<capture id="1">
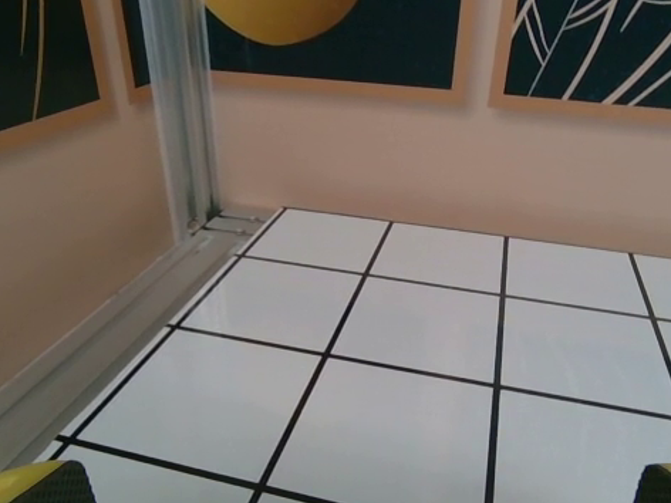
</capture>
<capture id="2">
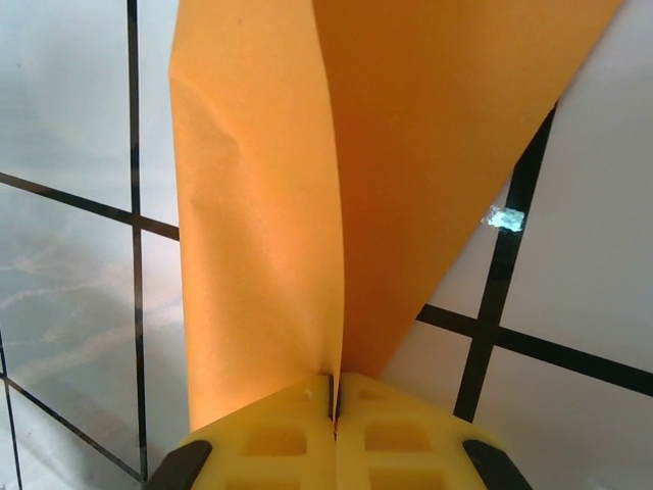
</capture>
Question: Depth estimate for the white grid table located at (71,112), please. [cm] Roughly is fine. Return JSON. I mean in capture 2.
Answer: {"result_cm": 12}

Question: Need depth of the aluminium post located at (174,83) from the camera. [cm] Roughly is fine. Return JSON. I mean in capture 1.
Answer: {"result_cm": 49}

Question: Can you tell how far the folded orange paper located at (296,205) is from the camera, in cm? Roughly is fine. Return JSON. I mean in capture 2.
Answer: {"result_cm": 8}

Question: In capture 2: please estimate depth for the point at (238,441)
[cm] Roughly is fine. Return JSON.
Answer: {"result_cm": 6}

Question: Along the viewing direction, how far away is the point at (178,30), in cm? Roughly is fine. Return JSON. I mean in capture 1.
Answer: {"result_cm": 47}

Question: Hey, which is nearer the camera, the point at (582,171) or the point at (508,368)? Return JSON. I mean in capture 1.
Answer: {"result": "point at (508,368)"}

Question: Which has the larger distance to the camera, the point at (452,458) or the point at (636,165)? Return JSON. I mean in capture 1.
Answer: {"result": "point at (636,165)"}

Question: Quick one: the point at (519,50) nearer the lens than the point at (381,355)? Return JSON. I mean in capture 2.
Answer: {"result": true}

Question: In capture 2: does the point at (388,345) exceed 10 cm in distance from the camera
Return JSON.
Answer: {"result": false}

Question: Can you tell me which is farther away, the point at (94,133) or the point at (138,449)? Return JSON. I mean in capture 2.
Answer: {"result": "point at (138,449)"}

